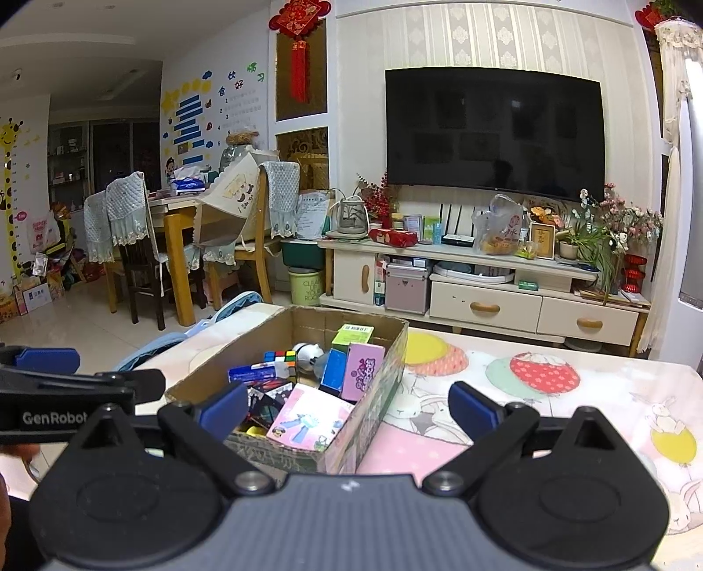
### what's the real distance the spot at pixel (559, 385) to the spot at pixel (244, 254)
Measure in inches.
59.9 in.

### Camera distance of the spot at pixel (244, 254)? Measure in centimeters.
161.8 cm.

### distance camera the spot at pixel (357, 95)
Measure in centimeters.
151.6 cm.

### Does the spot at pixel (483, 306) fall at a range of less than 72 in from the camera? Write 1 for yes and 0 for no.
1

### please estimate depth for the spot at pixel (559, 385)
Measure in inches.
17.4 in.

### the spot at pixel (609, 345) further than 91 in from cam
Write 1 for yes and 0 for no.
0

